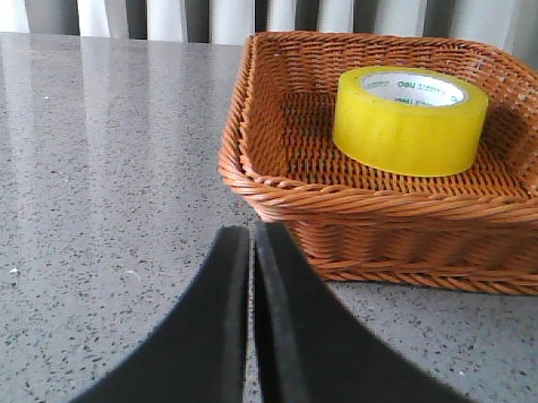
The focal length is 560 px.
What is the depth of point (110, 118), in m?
0.52
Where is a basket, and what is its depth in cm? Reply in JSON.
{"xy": [529, 222], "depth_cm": 26.0}
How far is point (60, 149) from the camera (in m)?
0.46
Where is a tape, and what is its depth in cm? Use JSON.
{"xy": [406, 120], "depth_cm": 39.4}
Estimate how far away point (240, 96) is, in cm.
39.0
